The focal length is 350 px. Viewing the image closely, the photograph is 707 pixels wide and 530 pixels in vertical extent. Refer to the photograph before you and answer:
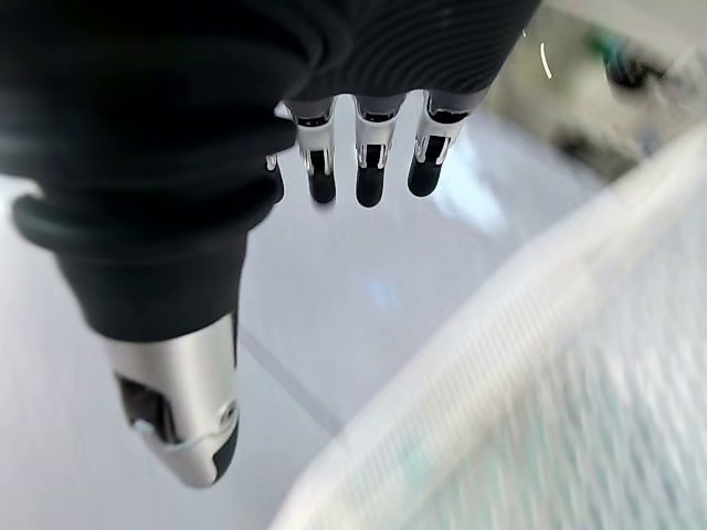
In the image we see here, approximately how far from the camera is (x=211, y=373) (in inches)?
2.85

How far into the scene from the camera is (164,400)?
66mm

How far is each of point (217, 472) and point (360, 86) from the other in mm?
102

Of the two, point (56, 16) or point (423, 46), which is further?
point (423, 46)

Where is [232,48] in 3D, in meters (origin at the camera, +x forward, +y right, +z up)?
(0.043, -0.013, 0.029)

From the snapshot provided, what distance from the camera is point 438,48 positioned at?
7.4 cm

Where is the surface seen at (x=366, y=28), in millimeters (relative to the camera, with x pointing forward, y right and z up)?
(63, 5, 46)

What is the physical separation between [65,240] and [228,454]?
2.66 inches

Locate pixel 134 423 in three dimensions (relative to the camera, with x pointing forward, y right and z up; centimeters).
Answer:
(6.8, -4.0, -2.8)

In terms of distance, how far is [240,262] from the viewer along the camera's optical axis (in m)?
0.065

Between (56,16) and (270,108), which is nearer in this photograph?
(56,16)

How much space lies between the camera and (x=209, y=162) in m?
0.046

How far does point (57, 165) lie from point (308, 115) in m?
0.142

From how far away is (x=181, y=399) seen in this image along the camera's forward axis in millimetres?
69

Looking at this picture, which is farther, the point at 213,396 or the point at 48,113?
the point at 213,396

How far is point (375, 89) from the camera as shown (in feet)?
0.277

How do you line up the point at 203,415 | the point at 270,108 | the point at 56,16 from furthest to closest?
the point at 203,415, the point at 270,108, the point at 56,16

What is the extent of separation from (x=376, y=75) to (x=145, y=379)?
0.260 ft

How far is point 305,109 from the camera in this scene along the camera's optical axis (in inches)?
6.17

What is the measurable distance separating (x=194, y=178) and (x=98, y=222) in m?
0.013

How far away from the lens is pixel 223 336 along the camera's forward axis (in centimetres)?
7.0

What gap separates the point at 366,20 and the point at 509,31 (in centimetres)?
3.0

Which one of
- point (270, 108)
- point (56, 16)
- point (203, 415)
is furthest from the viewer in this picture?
point (203, 415)
